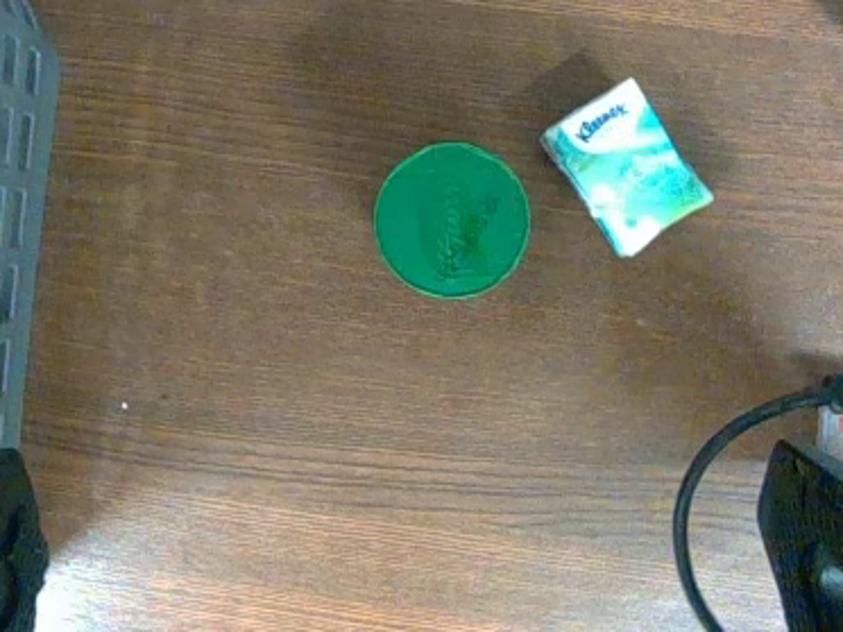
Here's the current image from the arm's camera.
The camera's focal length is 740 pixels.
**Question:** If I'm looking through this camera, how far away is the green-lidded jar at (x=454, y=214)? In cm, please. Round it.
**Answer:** 31 cm.

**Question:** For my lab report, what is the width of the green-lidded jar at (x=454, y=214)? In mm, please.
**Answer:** 65 mm.

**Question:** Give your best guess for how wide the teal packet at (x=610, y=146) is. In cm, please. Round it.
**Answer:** 5 cm.

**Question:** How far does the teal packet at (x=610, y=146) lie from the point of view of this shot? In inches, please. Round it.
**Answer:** 14 in.

